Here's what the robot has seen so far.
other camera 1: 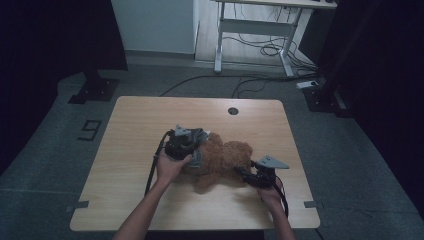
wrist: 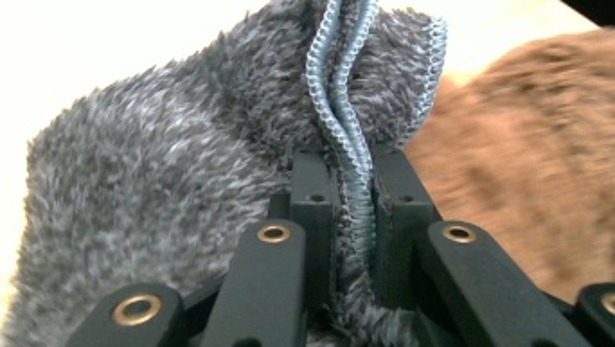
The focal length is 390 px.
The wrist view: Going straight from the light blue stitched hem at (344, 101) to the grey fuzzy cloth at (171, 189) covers 2 in.
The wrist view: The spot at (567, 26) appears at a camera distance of 15 in.
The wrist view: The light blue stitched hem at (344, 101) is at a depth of 4 in.
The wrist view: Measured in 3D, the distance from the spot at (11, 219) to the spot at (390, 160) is 8 in.
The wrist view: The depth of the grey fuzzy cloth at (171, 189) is 4 in.
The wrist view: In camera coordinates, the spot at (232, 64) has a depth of 5 in.
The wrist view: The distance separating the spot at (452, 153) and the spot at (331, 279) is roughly 3 in.
